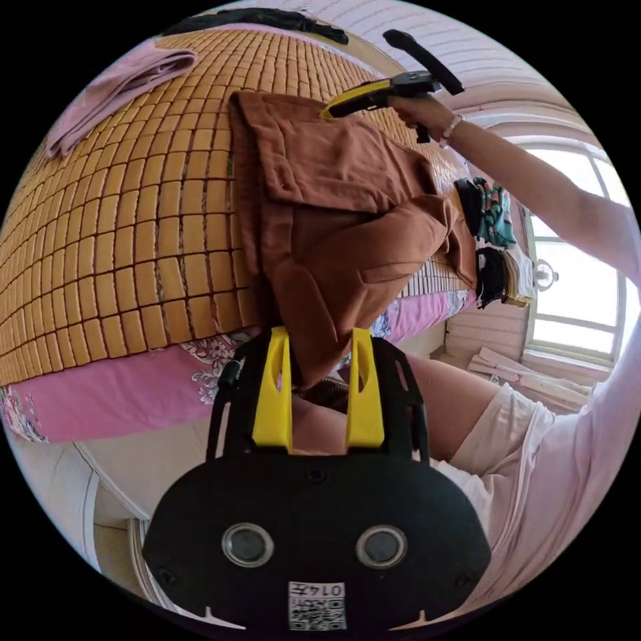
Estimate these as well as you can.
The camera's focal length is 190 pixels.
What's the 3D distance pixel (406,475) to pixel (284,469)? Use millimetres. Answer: About 38 millimetres, straight-line.
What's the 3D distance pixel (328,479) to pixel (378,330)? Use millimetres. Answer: About 325 millimetres, straight-line.
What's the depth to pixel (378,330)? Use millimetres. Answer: Maybe 351 millimetres.
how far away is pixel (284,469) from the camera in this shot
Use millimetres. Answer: 47 millimetres from the camera.
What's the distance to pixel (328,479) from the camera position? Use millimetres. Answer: I'd say 45 millimetres.
